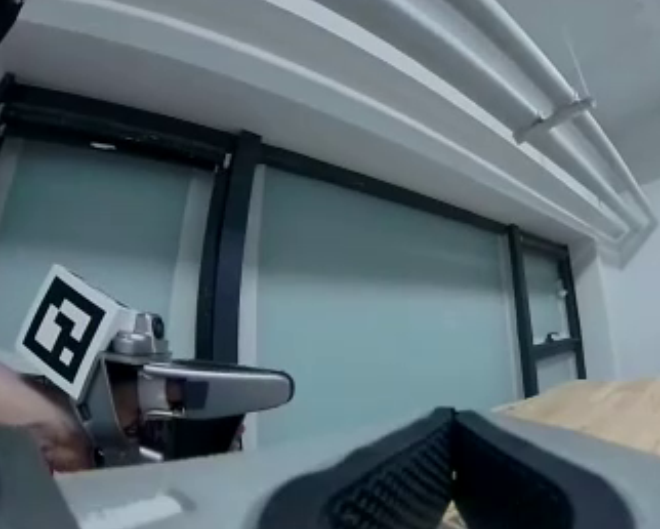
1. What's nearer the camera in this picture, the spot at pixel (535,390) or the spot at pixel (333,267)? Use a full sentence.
Between the spot at pixel (535,390) and the spot at pixel (333,267), the lens is nearest to the spot at pixel (333,267).
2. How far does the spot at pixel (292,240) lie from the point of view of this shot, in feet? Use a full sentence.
The z-distance from the camera to the spot at pixel (292,240) is 4.2ft.
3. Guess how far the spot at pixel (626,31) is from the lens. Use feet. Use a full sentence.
Measured from the camera, the spot at pixel (626,31) is 4.6ft away.
